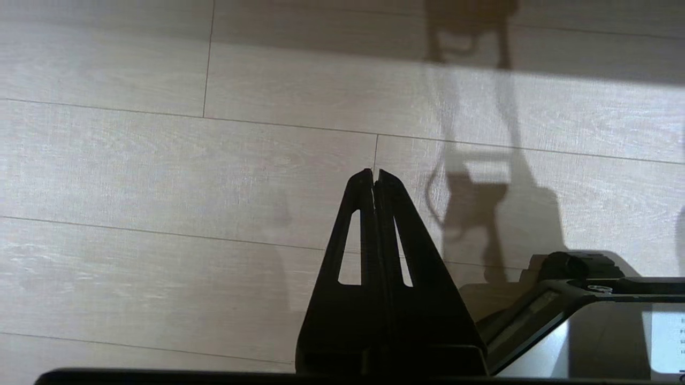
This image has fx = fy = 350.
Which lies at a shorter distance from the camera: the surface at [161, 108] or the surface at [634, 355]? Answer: the surface at [634, 355]
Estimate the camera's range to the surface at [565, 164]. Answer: ~56.2 centimetres
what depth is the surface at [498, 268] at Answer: ~57.2 centimetres
